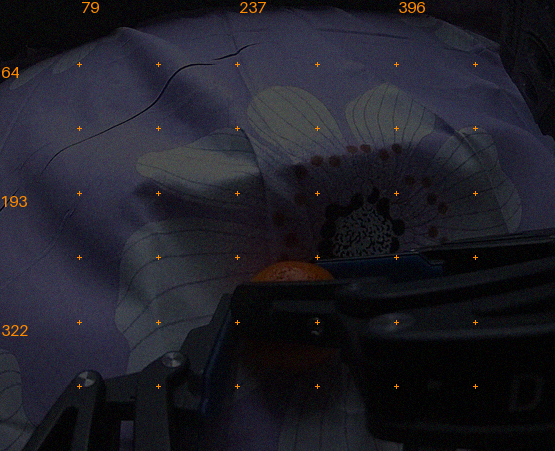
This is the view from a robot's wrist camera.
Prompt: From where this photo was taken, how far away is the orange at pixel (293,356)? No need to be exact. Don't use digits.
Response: four inches

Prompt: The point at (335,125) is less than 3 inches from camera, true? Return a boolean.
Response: false

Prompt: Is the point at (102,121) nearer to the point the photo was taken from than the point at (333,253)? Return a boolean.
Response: false

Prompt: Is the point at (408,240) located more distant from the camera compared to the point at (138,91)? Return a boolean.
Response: false

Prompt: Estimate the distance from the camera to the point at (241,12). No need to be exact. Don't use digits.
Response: twelve inches

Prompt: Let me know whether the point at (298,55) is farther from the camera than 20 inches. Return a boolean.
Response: false

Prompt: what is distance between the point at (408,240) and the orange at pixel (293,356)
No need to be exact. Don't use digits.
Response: three inches

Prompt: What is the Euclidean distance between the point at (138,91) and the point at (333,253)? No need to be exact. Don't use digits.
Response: eight inches

